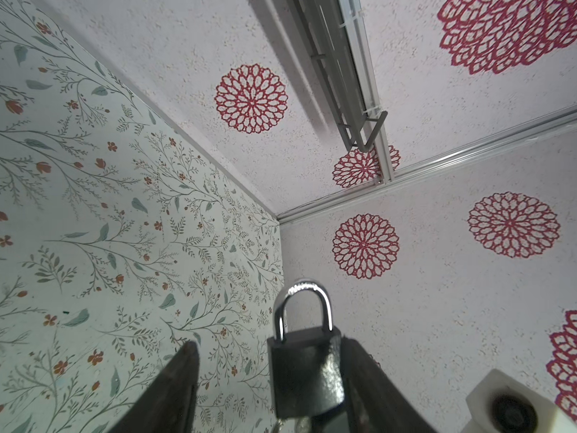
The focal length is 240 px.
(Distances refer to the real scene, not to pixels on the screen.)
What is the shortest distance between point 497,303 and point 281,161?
2.100 ft

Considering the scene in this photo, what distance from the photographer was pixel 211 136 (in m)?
0.631

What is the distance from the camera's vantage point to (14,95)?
0.282 m

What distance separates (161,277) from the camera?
0.401 meters

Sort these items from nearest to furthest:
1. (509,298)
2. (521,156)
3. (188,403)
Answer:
(188,403) < (509,298) < (521,156)

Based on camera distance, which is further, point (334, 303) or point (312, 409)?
point (334, 303)

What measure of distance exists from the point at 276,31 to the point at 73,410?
606mm

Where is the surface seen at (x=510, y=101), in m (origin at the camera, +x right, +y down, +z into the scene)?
(0.551, -0.268, 0.639)

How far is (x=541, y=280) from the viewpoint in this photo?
0.598 metres

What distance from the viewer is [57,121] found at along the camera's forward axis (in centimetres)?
31.9

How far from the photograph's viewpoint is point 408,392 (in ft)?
2.039

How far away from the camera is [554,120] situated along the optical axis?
688 mm

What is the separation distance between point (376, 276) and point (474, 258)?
248mm

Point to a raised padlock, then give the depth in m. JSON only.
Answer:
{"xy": [305, 371], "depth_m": 0.100}

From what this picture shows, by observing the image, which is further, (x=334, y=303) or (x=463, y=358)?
(x=334, y=303)

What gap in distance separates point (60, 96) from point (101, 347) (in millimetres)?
337

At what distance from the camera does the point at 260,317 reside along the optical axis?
632 millimetres

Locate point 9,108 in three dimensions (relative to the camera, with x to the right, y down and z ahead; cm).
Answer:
(-34.3, -12.5, 27.4)
